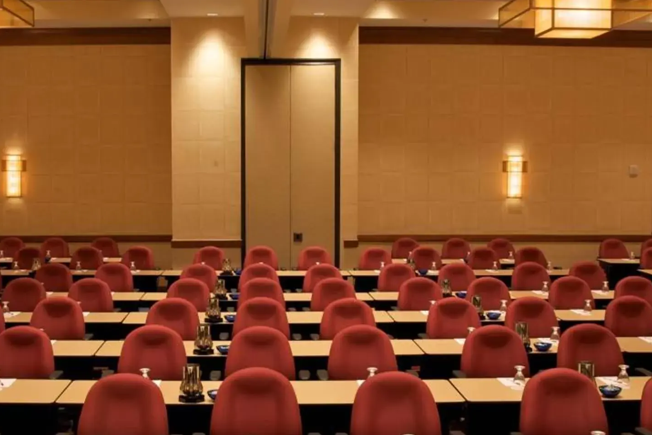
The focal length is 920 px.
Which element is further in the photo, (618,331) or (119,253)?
(119,253)

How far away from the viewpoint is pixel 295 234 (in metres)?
14.7

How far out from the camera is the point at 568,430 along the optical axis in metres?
5.53

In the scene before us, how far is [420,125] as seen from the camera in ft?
52.7

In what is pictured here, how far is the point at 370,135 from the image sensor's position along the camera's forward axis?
1594 cm

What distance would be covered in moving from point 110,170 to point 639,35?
935cm

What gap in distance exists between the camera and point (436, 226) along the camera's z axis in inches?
636

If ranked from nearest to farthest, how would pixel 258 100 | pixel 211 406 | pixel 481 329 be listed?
1. pixel 211 406
2. pixel 481 329
3. pixel 258 100

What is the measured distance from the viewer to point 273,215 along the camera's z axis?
14.6 meters

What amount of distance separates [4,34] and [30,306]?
7.46m

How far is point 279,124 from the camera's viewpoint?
14455mm

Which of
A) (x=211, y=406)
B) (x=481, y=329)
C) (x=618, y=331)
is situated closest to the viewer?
(x=211, y=406)

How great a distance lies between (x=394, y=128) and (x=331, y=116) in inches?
69.7

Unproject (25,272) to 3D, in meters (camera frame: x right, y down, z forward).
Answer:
(-4.14, 0.75, 12.46)

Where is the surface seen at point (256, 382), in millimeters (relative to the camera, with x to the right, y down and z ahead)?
(-411, 973, 5380)

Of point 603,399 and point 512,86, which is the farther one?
point 512,86

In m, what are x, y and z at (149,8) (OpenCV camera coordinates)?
(-2.74, -3.22, 14.36)

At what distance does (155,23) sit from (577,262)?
816cm

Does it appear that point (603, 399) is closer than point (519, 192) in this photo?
Yes

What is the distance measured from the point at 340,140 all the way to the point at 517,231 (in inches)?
150

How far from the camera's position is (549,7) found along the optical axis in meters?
11.0

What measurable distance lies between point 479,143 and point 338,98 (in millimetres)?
3006

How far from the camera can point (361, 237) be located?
15917 mm
